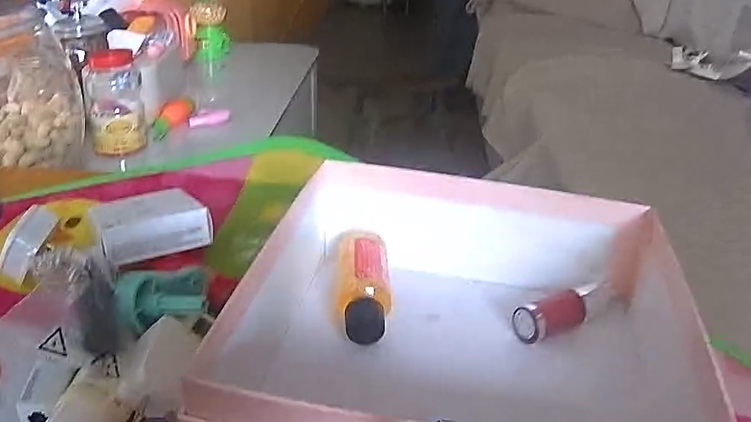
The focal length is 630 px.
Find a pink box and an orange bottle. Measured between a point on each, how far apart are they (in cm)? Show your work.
Pink box: at (461, 194), depth ~ 34.9 cm
Orange bottle: at (364, 278), depth ~ 33.9 cm
Difference across the image ~ 7.5 cm
Depth difference = 34.9 - 33.9 = 1.0 cm
Total distance = sqrt(difference across the image**2 + depth difference**2) = sqrt(7.5**2 + 1.0**2) = 7.6 cm
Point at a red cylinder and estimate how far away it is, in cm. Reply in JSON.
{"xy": [563, 310], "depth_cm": 32.4}
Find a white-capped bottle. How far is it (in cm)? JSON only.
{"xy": [36, 240], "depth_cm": 36.2}
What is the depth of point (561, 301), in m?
0.33
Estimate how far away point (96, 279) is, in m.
0.29
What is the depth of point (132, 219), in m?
0.38
